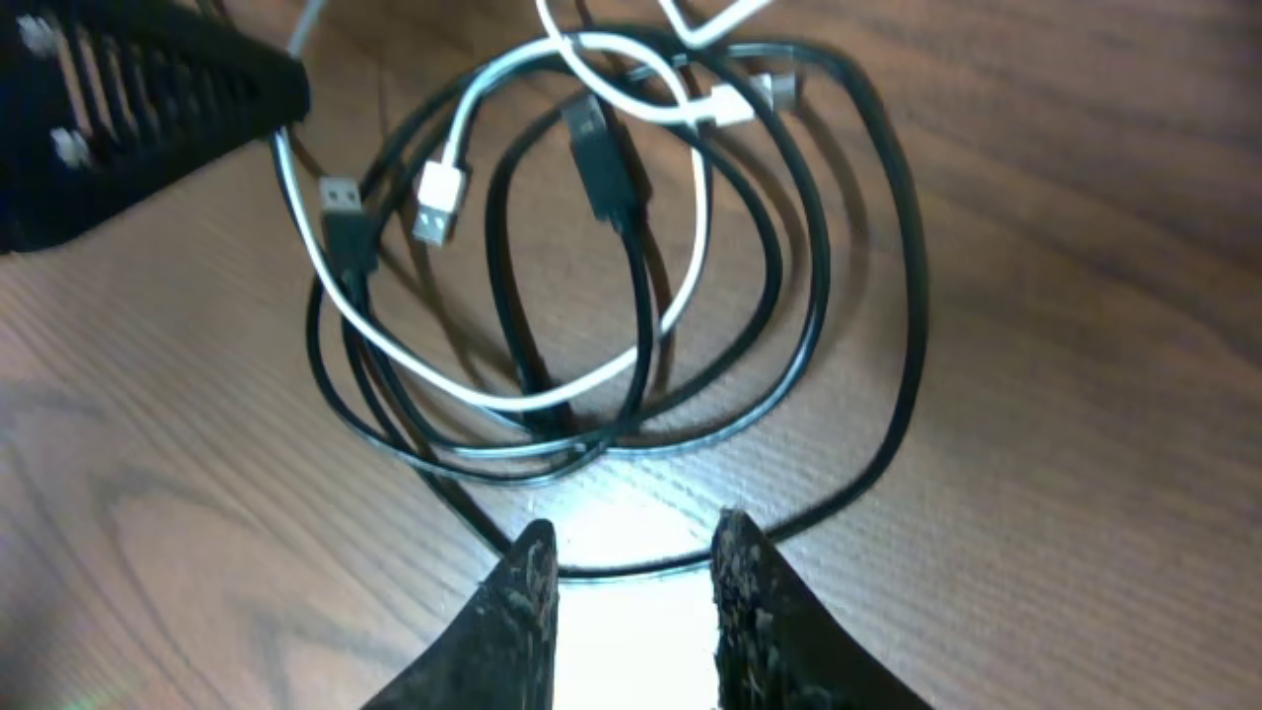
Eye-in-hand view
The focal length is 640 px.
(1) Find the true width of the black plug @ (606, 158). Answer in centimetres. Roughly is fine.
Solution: Roughly 2 centimetres.
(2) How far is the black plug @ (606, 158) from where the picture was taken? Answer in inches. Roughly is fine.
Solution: 8 inches from the camera.
